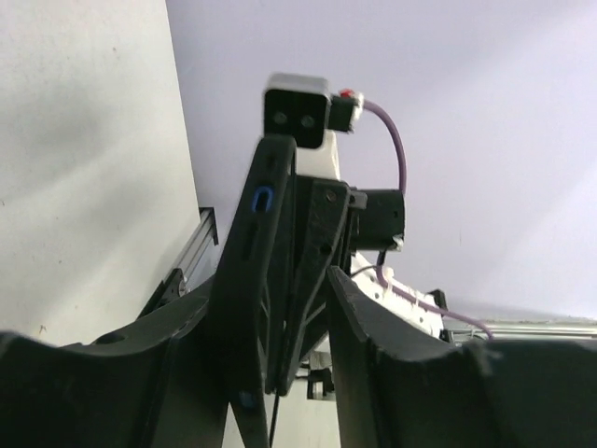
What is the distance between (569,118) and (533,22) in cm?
18.8

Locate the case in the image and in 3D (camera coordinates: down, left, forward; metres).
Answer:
(262,271), at (0.010, 0.008, 0.090)

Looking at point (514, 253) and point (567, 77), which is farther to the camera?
point (514, 253)

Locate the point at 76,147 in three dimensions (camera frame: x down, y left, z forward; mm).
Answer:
(-81, 220, 364)

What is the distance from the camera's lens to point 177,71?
652 millimetres

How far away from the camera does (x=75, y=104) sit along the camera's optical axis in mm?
360

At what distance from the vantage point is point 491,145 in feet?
2.266

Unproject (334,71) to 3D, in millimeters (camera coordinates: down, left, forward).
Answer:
(-275, -66, 641)

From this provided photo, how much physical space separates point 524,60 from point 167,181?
632 mm

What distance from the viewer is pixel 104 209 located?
1.351 ft

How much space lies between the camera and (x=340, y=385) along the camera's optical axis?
94mm

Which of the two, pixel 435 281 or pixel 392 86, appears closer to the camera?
pixel 392 86

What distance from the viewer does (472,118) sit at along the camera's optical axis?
668 millimetres

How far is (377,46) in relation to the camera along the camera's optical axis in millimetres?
619

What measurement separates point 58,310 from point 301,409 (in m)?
2.518

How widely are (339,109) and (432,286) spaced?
0.715m

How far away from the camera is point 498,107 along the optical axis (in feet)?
2.156

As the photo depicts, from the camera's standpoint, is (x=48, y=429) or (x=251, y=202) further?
(x=251, y=202)
